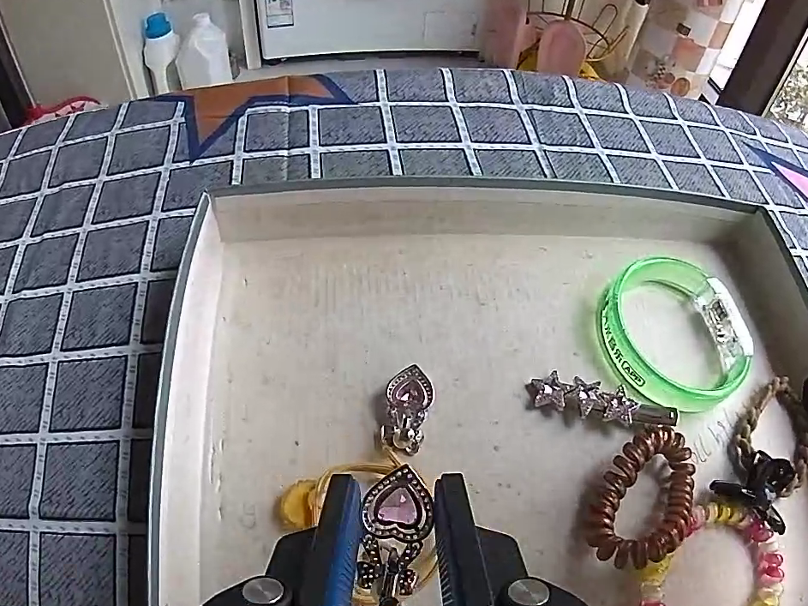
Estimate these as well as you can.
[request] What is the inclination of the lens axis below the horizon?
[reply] Approximately 56°
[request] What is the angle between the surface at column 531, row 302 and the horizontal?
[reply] Approximately 1°
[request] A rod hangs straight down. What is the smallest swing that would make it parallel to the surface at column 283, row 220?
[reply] Approximately 9°
